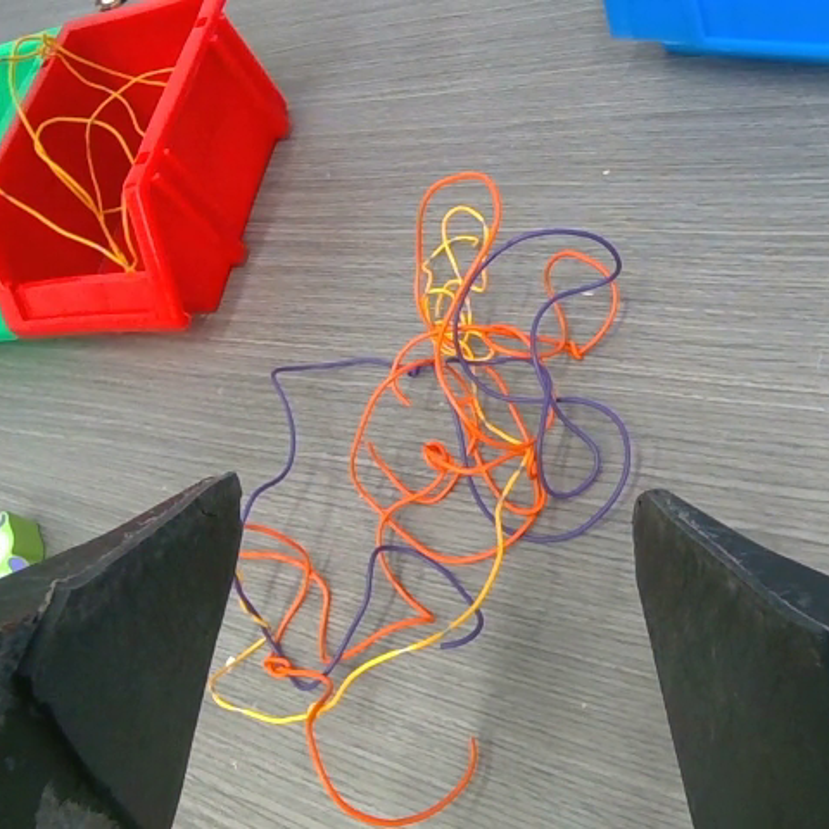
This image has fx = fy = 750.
> What's the straight-line gap from fingertip to the owl toy at (4, 551)?
A. 285 millimeters
B. 179 millimeters
A
> What's the sideways correction so the jaws line up with the red plastic bin at (213, 116)?
A. 116 millimeters right
B. 116 millimeters left
B
> Is the red plastic bin at (213, 116) still farther away than 100 millimeters along the line the tool tip is pointing?
A. Yes
B. No
A
